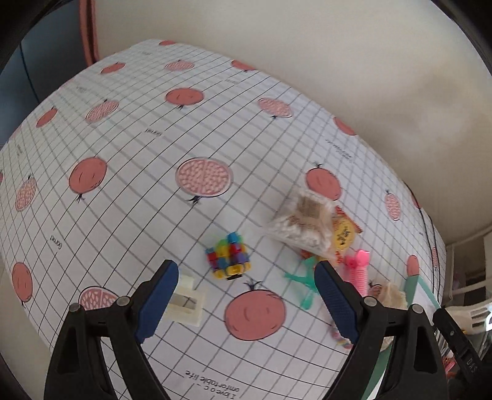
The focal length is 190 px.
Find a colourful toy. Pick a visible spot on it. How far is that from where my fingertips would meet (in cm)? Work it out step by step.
Where the fingertips would meet: at (245, 261), depth ≈ 13.1 cm
Colourful toy: at (228, 258), depth ≈ 18.9 cm
Ahead = object depth - fingertip depth = 18.9 - 13.1 = 5.8 cm
Right of the fingertips ≈ -1.8 cm
Down from the fingertips ≈ 1.3 cm
Distance = √(ahead² + right² + down²) = √(5.8² + (-1.8)² + 1.3²) = 6.2 cm
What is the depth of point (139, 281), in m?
0.169
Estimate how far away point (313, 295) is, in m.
0.207
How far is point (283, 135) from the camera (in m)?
0.295
